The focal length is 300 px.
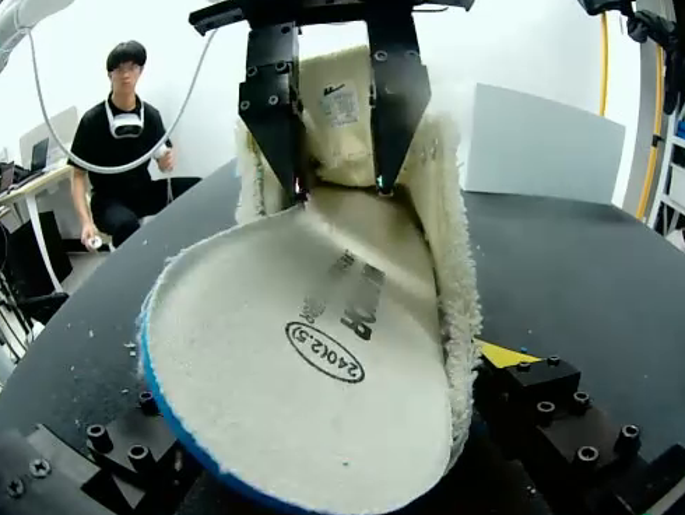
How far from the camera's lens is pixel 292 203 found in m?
0.109

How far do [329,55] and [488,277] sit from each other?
0.542 ft

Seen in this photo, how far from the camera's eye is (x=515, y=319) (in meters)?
0.145

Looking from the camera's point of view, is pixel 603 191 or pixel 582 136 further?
pixel 603 191

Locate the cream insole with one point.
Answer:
(311, 370)

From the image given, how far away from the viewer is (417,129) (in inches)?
3.79

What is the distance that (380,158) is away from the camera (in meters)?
0.100

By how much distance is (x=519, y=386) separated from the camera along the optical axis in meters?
0.062

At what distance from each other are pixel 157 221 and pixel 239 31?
1333 millimetres

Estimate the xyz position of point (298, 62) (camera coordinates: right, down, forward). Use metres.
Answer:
(-0.022, -0.086, 0.110)

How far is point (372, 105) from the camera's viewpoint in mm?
98

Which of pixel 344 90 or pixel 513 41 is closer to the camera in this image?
pixel 344 90

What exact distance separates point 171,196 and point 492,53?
1.693 metres

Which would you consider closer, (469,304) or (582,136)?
(469,304)

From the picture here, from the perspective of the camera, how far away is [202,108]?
126.9cm

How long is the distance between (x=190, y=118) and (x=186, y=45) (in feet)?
1.344

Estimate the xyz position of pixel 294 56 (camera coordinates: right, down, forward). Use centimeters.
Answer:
(-2.2, -8.2, 10.0)

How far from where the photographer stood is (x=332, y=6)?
3.93 inches
